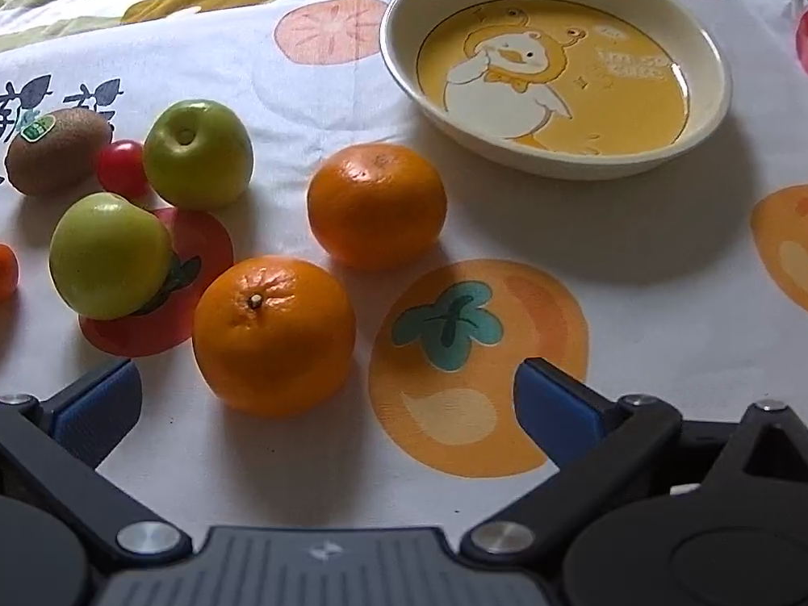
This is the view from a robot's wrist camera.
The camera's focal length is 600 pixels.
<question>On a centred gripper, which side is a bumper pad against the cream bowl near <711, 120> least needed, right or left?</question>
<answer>left</answer>
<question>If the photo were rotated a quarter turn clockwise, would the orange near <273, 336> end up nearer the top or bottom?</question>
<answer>top</answer>
